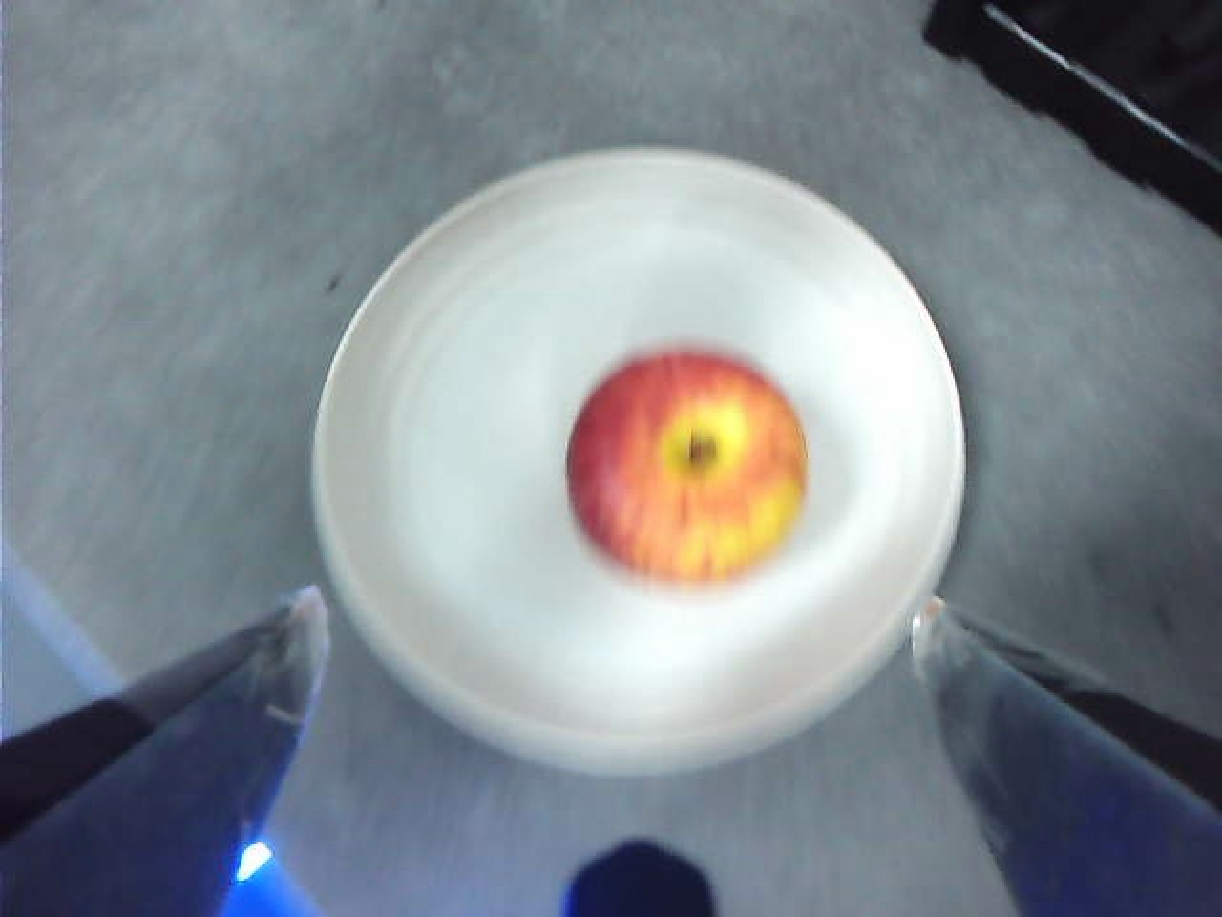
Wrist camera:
If both sat the same distance from one lamp, which of the plate located at (592, 258) or the apple would cast the smaller shadow?
A) the apple B) the plate
Answer:
A)
If the length of the apple is found by multiplying the length of the plate located at (592, 258) by some factor, would a factor bigger than 1 be wrong?
A) no B) yes
Answer:
B)
